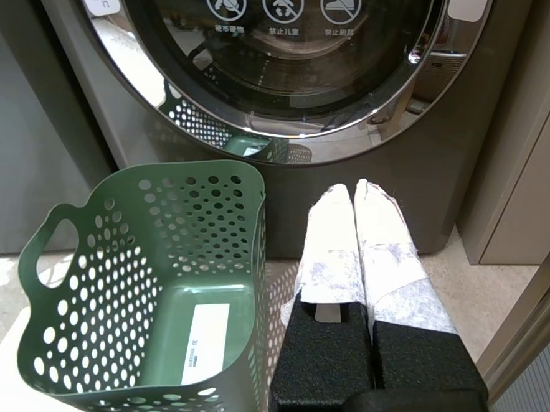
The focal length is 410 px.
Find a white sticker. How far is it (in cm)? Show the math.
Pixel: (202, 341)
Edges: (188, 341), (224, 347)
Span in the image = sqrt((224 - 188)**2 + (347 - 341)**2) = 36 px
True span ~ 7.2 cm
Depth = focal length * true span / span in the image = 410 * 7.2 / 36 = 82.0 cm
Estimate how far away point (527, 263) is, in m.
0.892
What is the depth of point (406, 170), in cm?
72.6
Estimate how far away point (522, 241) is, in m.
0.839
